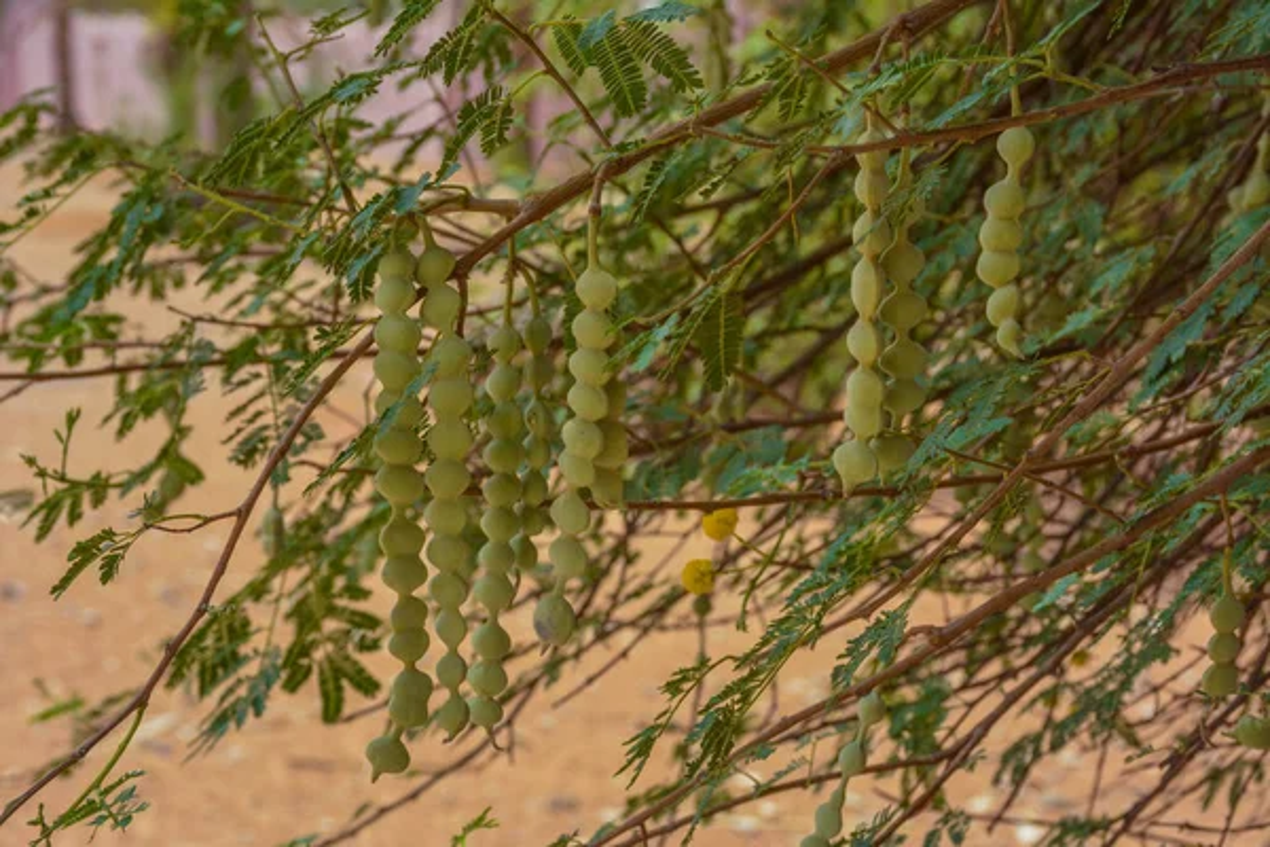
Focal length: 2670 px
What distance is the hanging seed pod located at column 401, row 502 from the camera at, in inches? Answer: 31.8in.
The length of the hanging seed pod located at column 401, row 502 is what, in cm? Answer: 15.5cm.
